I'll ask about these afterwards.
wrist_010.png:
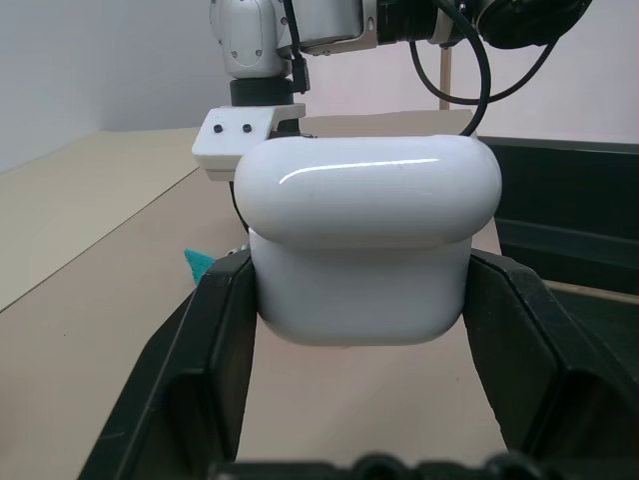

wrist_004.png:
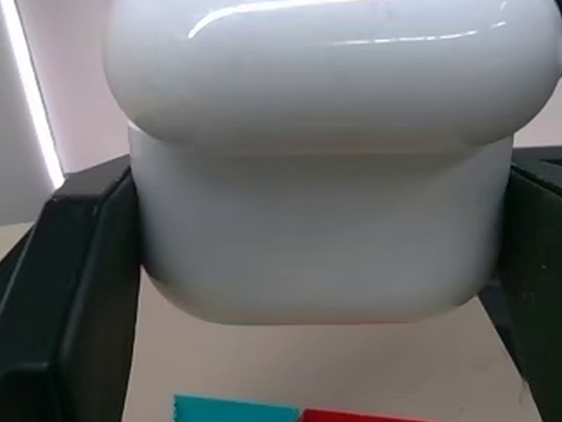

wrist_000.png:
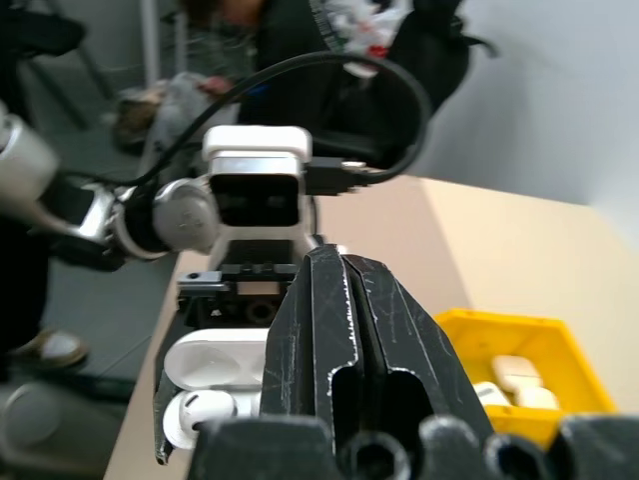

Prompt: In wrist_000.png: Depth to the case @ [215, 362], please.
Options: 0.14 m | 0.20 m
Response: 0.14 m

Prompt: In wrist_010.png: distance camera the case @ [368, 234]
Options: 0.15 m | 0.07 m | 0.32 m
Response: 0.07 m

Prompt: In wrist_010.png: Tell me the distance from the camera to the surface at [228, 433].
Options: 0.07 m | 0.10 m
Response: 0.07 m

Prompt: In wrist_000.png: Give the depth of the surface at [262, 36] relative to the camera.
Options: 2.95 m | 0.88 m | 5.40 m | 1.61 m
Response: 0.88 m

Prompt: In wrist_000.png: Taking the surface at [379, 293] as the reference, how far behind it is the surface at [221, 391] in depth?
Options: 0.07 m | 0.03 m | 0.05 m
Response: 0.07 m

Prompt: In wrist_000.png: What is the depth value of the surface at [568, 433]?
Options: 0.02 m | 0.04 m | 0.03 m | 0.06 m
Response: 0.04 m

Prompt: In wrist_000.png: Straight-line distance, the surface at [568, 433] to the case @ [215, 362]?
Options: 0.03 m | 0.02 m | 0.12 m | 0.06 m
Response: 0.12 m

